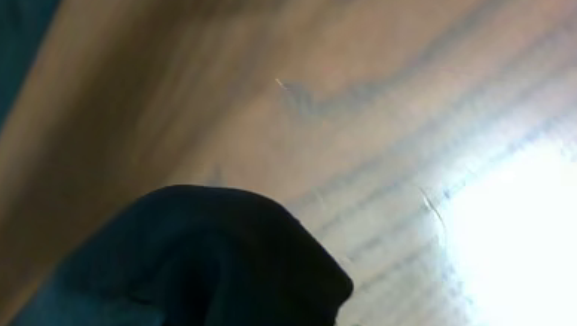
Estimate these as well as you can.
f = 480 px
**More than 4 inches between the camera and point (88, 58)?**
Yep.

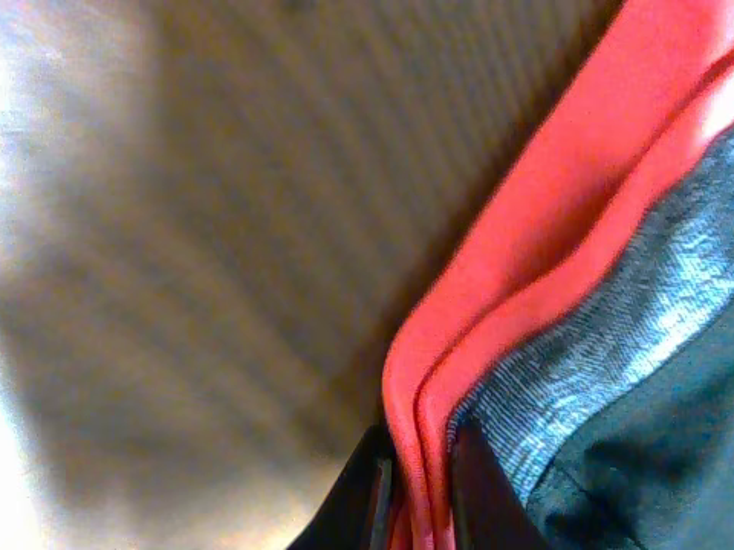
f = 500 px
**More than 2 inches between the camera and point (43, 448)?**
Yep.

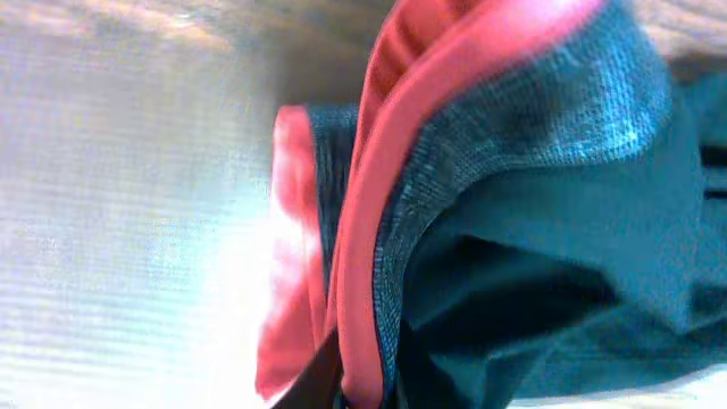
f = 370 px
**More than 10 inches between the camera and point (74, 109)?**
Nope.

